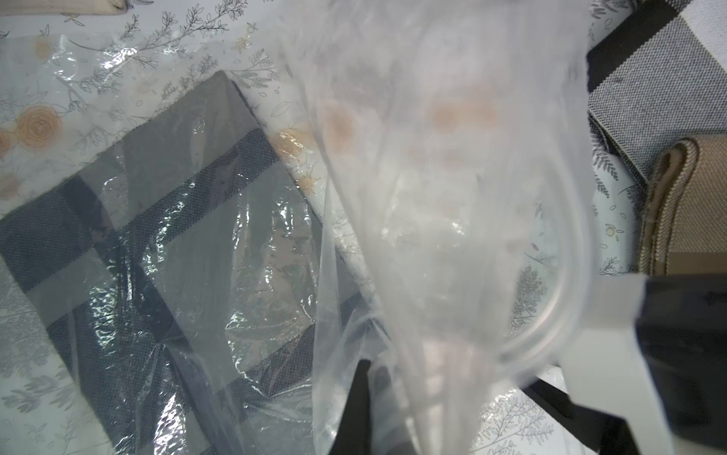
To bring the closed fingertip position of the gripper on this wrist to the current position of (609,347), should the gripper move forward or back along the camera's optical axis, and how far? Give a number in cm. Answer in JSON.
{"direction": "back", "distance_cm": 2.3}

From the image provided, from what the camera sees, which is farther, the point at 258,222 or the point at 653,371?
the point at 258,222

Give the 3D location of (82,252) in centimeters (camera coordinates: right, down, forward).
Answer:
(-25.0, 2.2, 22.4)

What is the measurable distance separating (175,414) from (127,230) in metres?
0.156

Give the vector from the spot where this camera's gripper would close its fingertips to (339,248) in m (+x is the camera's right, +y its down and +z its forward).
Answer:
(-0.026, -0.031, 0.139)

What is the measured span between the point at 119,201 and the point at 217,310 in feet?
0.413

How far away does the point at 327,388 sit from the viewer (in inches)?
8.87

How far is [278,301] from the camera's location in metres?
0.226

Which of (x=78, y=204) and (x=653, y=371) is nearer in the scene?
(x=653, y=371)

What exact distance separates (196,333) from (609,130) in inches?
15.73

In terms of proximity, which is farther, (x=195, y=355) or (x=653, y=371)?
(x=195, y=355)

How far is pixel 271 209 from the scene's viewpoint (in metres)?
0.231

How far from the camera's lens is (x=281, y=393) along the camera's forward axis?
8.76 inches

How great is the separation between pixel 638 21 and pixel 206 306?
0.432 m

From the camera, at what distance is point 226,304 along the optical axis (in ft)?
0.740

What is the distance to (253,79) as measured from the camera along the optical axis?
0.235 m

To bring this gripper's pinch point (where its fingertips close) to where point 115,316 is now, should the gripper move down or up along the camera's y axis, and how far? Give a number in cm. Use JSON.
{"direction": "down", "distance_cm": 2.4}

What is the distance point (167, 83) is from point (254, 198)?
127 millimetres

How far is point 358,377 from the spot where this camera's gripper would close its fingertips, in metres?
0.014

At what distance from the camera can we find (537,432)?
0.233 meters

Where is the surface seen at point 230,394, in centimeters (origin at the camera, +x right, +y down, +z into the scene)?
(-11.9, 13.7, 22.1)

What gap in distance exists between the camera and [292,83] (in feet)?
0.773

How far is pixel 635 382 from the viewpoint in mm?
67

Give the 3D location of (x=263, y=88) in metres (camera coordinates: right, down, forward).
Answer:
(-0.096, -0.118, 0.235)

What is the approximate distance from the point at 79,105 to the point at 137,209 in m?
0.102
